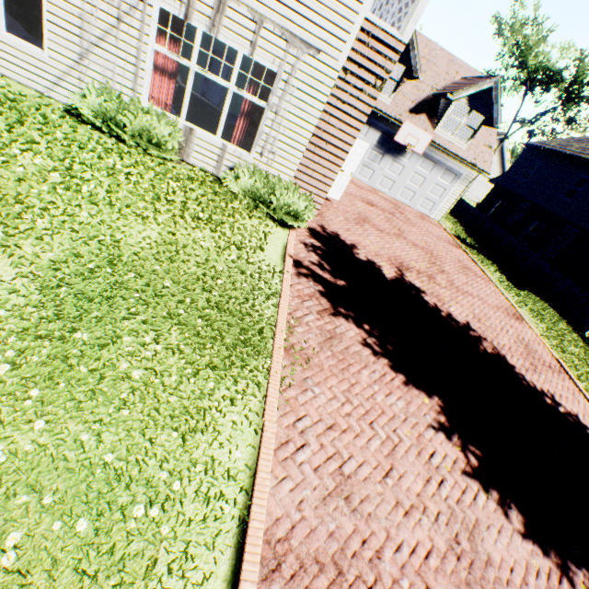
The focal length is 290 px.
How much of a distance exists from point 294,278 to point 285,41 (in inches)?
201

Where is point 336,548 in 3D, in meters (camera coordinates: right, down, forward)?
(0.51, 3.07, 3.55)

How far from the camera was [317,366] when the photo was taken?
5.31 metres

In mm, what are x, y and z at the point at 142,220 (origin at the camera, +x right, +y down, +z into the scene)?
(-2944, -1432, 5691)

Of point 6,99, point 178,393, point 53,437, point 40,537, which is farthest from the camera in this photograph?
point 6,99

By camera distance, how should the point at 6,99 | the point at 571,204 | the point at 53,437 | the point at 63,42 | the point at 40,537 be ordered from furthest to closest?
the point at 571,204, the point at 63,42, the point at 6,99, the point at 53,437, the point at 40,537

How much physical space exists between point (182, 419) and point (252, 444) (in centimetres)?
99

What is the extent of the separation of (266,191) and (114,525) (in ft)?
22.1

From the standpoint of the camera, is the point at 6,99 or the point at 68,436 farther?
the point at 6,99

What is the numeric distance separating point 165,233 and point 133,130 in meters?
3.00

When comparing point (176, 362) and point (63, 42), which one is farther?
point (63, 42)

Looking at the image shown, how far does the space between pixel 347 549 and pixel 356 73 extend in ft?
30.0

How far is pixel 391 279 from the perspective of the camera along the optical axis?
895cm

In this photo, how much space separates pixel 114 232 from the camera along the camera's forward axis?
5281 mm

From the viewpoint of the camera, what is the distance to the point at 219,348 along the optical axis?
4.68 m

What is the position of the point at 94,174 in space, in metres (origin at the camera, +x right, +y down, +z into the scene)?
(-3.92, -2.35, 5.76)

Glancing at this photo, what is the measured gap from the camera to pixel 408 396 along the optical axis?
5.78 meters

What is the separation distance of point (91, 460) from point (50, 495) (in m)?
0.38

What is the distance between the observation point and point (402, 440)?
5020 millimetres

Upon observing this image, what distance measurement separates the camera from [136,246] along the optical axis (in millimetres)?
5371

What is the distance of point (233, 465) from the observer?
371cm

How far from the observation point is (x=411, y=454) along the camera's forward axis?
4.91 meters
